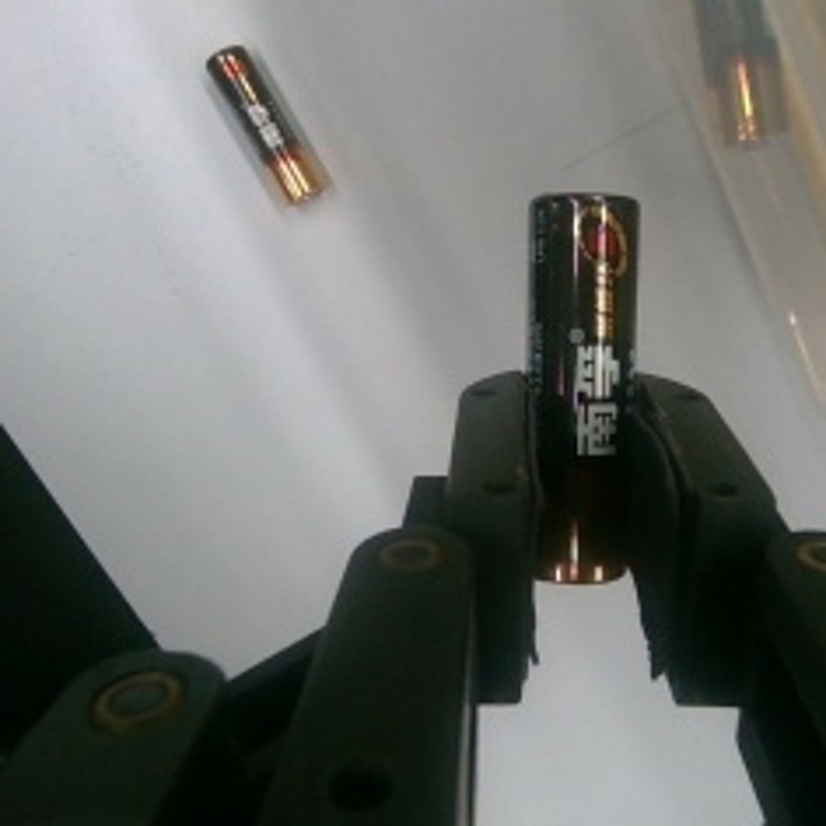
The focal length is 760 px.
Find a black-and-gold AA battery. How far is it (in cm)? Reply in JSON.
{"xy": [582, 225], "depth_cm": 9.8}
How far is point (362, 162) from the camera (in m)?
0.26
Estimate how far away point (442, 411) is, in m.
0.28
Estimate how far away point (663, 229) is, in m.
0.28
